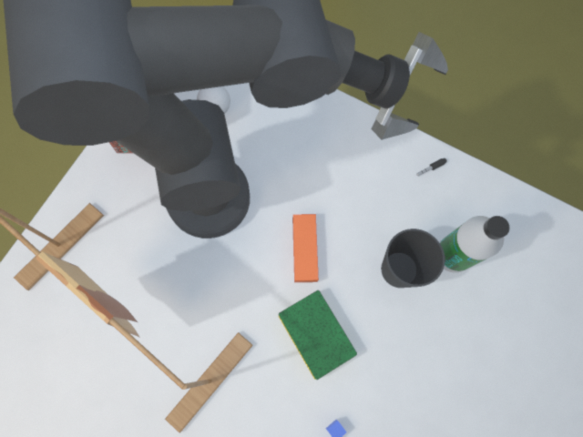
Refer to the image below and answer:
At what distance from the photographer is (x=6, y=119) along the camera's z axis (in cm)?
172.3

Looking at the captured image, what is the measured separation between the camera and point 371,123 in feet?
2.892

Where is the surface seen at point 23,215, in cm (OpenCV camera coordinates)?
(-87.2, -1.0, 162.9)

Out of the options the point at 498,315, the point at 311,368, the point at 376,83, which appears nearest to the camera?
the point at 376,83

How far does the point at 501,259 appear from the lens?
32.28 inches

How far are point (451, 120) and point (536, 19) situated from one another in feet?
1.889

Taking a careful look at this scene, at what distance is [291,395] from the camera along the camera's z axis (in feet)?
2.451

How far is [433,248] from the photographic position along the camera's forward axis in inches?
29.15

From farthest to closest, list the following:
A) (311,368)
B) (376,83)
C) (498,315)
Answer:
(498,315) > (311,368) > (376,83)

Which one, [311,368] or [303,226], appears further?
[303,226]

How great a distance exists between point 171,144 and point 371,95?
0.854 feet

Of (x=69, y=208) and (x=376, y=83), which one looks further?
(x=69, y=208)

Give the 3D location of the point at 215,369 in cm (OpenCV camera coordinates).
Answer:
(-11.3, 22.3, 74.2)

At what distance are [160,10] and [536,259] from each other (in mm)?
687

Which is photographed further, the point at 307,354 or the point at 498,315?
the point at 498,315

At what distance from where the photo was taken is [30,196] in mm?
1649

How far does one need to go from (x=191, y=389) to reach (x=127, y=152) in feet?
1.307

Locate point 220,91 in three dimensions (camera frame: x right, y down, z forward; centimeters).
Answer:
(-11.7, -21.0, 82.9)

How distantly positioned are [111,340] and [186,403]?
0.150 m

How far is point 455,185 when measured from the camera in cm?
85.4

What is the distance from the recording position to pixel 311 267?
0.780 meters

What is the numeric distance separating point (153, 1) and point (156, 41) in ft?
5.396

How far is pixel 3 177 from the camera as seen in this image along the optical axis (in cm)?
166.3
